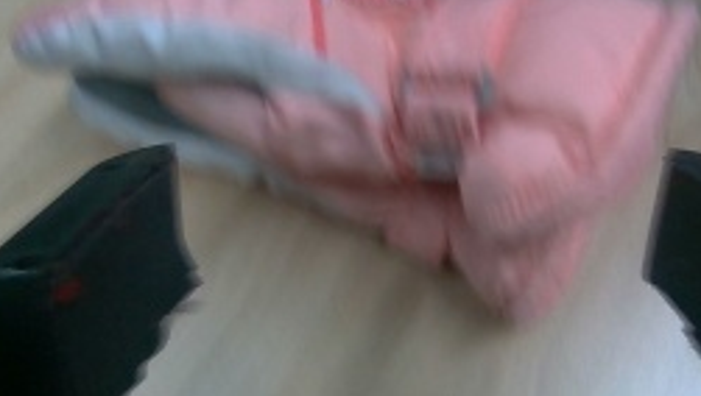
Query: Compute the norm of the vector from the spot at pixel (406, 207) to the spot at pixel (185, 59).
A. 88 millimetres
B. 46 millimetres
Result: A
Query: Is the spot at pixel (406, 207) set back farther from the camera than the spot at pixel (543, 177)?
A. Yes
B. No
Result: A
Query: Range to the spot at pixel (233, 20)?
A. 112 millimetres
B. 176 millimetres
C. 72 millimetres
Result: B
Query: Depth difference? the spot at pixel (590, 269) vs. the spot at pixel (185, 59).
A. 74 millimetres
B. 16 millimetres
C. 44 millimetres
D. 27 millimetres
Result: C
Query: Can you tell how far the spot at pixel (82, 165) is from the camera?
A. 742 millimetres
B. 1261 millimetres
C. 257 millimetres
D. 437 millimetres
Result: C
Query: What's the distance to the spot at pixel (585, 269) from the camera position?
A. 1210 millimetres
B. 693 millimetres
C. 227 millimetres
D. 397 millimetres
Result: C
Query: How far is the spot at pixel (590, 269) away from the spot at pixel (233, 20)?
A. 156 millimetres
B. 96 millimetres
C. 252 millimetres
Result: A
